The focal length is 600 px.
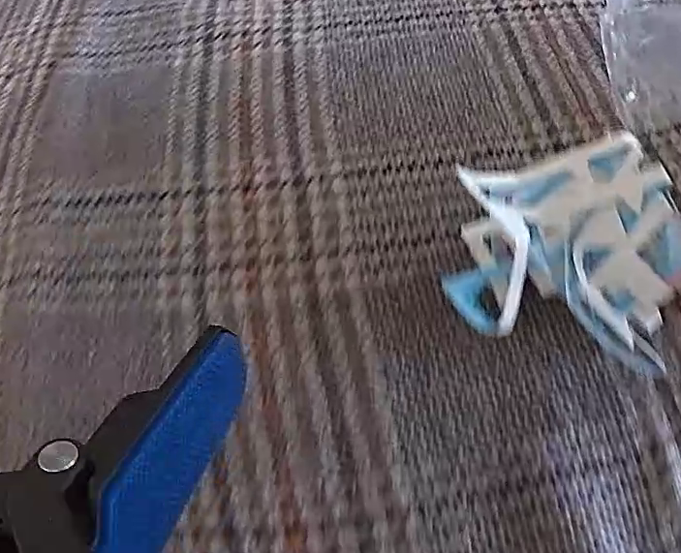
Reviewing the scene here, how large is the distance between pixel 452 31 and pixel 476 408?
0.149 meters

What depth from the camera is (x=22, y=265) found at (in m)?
0.186

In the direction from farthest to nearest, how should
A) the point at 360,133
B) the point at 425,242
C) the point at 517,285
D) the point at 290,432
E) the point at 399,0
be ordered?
1. the point at 399,0
2. the point at 360,133
3. the point at 425,242
4. the point at 290,432
5. the point at 517,285

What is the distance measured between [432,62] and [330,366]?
4.81 inches

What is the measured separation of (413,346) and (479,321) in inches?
0.77

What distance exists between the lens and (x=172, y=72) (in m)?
0.223

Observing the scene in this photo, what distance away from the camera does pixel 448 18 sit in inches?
8.82

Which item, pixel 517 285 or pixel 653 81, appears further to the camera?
pixel 653 81

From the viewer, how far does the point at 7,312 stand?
0.586 ft

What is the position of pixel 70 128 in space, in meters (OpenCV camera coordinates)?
(-0.109, -0.051, 0.213)

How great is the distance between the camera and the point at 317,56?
8.64 inches

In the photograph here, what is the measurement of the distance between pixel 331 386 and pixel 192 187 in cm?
8.2

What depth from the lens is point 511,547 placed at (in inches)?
5.31

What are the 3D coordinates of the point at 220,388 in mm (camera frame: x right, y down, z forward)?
(-23, 21, 110)

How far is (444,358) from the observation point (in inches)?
6.31

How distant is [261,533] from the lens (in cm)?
14.4

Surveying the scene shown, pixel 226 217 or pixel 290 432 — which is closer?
pixel 290 432

